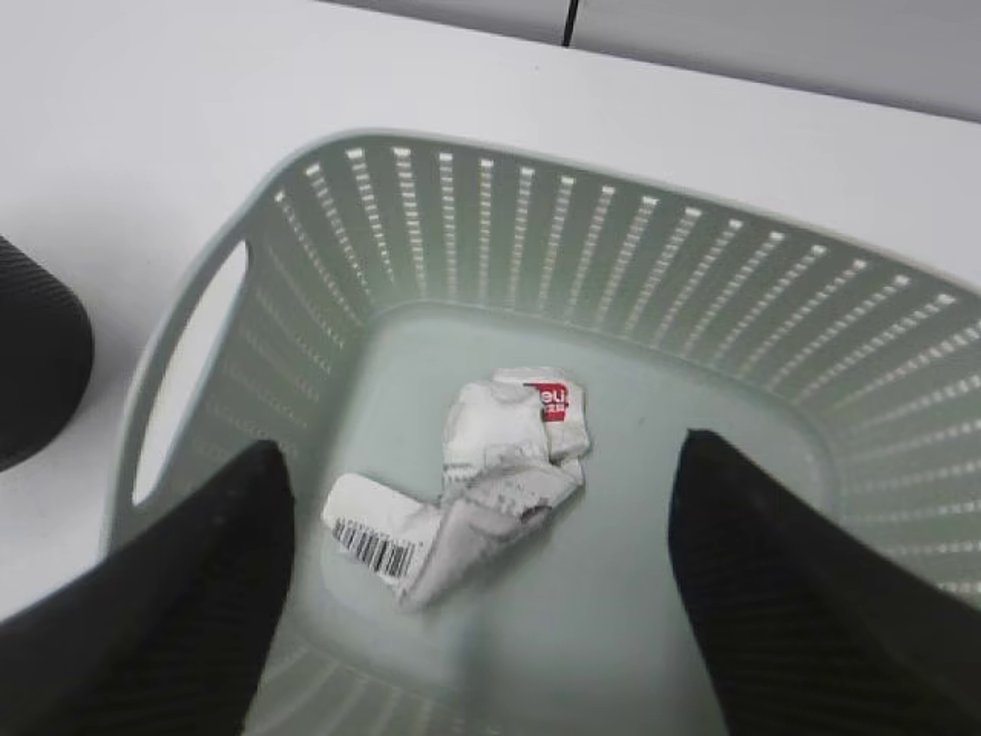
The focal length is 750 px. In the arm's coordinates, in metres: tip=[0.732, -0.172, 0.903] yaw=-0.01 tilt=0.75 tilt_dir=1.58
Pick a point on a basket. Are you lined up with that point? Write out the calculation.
Basket: at (417, 264)
Where the gripper would land, going straight down: (487, 539)
Gap right in the image ≈ -0.019 m
Gap up in the image ≈ 0.079 m
Image right, in the arm's axes = (cos(yaw), sin(yaw)) = (cos(-0.01), sin(-0.01)) = (1.000, -0.010)
Image up, in the arm's axes = (-sin(yaw), cos(yaw)) = (0.010, 1.000)
Move = gap right × image right + gap up × image up = -0.019 × (1.000, -0.010) + 0.079 × (0.010, 1.000) = (-0.018, 0.079) m
Target = tip + move = (0.732, -0.172) + (-0.018, 0.079) = (0.714, -0.093) m
Length of the move = √((-0.018)² + 0.079²) = 0.081 m
Lined up (within 0.02 m)? 0.081 ≥ 0.02, so no
